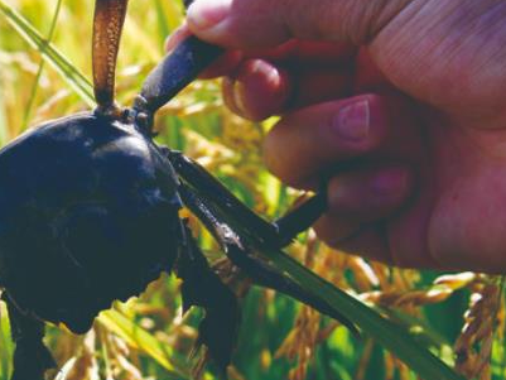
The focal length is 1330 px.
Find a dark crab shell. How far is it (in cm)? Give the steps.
Location: (76, 216)
Edges: (5, 289), (152, 143)
Span in pixels = √((152 - 5)² + (289 - 143)²) = 207 px
Real span ≈ 6.1 cm
Depth = focal length · real span / span in pixels = 1330 · 6.1 / 207 = 39.2 cm
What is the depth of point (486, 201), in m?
0.53
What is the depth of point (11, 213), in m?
0.39
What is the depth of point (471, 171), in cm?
54.2
